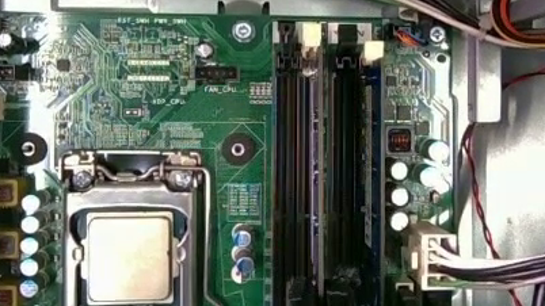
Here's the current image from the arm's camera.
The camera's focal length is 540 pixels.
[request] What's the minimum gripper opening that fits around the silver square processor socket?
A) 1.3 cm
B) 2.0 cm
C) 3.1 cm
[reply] C) 3.1 cm
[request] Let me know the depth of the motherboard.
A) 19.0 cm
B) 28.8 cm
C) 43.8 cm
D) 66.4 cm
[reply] A) 19.0 cm
